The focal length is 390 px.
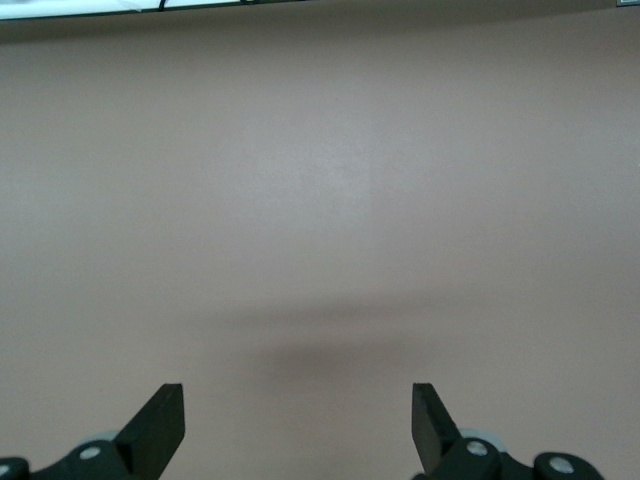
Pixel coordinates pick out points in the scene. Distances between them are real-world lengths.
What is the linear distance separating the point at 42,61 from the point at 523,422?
3.070 feet

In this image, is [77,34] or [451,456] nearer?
[451,456]

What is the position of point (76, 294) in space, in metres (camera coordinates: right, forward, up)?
(-0.393, 0.613, -0.080)

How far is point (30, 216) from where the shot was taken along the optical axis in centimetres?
60.8

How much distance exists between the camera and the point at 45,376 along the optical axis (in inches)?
24.50

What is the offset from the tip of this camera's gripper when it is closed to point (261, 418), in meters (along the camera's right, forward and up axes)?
(-0.088, 0.453, -0.216)

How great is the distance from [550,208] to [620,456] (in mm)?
405

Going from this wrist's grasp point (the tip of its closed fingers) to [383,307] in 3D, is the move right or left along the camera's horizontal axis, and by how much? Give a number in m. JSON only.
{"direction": "right", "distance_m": 0.104}

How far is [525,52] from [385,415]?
59.4 centimetres

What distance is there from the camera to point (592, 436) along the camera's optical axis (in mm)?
603

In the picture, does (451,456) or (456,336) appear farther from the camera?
(456,336)

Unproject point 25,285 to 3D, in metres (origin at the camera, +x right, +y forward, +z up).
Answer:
(-0.476, 0.614, -0.066)

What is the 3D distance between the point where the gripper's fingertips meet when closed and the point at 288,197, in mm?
453

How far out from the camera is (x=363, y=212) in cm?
59.3

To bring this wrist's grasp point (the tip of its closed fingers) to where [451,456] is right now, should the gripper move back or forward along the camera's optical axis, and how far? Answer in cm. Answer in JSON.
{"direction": "back", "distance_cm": 6.2}

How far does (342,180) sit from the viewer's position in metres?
0.591

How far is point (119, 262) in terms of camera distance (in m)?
0.608

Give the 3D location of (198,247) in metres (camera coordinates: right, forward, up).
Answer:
(-0.194, 0.603, -0.005)

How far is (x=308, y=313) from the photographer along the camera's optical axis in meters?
0.605

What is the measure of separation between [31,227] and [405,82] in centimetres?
62.5

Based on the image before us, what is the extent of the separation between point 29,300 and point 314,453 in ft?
1.701

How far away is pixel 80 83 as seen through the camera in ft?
1.945

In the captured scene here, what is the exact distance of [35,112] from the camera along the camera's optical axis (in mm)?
597

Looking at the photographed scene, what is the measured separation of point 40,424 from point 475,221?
30.23 inches
